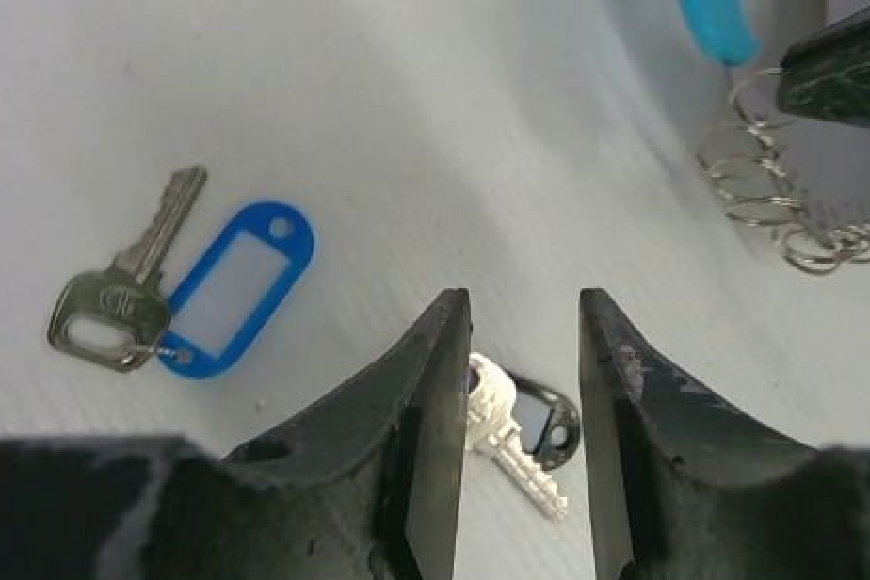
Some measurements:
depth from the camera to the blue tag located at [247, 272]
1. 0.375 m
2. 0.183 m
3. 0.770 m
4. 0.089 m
2
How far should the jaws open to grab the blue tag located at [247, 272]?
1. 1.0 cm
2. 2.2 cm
2
